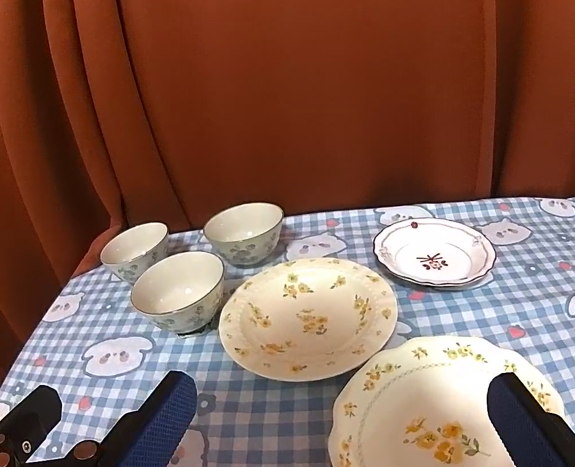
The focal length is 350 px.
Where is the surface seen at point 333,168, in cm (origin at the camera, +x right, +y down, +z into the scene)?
(7.9, -11.7, 61.9)

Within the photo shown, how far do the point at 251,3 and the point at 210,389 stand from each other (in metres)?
0.540

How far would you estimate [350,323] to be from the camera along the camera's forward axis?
39.1cm

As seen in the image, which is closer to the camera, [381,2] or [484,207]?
[381,2]

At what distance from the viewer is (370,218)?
62.7 cm

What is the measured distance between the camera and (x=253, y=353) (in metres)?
0.345

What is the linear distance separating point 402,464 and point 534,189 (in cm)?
63.1

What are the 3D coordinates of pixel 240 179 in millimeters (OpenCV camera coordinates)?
(-87, -100, 636)

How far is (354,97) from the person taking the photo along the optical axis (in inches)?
21.35

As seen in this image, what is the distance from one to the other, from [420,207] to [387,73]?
0.259 meters

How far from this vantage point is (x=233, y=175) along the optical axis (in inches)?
24.91

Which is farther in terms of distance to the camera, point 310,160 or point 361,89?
point 310,160

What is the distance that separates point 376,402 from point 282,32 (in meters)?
0.522

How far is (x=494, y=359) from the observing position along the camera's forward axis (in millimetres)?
284

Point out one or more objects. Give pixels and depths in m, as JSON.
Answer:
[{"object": "scalloped yellow-flowered plate", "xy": [444, 432], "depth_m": 0.252}, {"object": "red motif", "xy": [433, 253], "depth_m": 0.493}]

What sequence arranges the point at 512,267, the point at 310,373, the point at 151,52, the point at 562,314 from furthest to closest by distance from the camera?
1. the point at 151,52
2. the point at 512,267
3. the point at 562,314
4. the point at 310,373

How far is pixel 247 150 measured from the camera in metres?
0.606

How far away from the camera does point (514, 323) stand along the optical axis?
1.149 feet
